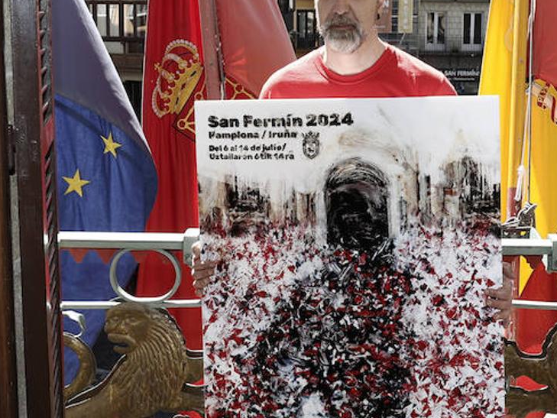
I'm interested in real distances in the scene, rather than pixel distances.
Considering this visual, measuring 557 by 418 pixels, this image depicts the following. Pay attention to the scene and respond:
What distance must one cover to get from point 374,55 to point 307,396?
77cm

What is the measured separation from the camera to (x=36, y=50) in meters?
2.04

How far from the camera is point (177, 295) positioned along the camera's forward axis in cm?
464

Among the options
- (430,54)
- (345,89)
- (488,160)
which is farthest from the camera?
(430,54)

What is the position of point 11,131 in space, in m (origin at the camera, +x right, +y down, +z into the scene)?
(-0.45, -0.13, 2.02)

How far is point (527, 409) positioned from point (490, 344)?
282 millimetres

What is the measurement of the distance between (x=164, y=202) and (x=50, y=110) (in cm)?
238

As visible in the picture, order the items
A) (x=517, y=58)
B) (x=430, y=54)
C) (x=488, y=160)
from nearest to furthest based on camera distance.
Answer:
(x=488, y=160) → (x=517, y=58) → (x=430, y=54)

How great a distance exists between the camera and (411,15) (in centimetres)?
2221

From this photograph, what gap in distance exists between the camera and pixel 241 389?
2.17 meters

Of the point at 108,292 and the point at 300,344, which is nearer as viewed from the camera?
the point at 300,344

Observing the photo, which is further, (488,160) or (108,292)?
(108,292)

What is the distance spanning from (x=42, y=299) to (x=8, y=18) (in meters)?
0.49

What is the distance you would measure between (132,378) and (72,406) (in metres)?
0.14

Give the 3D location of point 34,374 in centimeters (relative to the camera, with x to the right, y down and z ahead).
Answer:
(-44, 29, 214)

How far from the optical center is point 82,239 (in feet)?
7.79

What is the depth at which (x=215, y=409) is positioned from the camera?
7.15 ft

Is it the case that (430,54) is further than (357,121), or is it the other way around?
(430,54)

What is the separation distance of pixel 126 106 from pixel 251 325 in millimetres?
2002

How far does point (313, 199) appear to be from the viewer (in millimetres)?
2084

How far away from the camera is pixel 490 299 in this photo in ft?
6.76

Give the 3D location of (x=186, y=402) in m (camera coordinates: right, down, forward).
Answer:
(-0.18, 0.38, 2.35)

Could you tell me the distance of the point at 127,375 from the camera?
92.4 inches
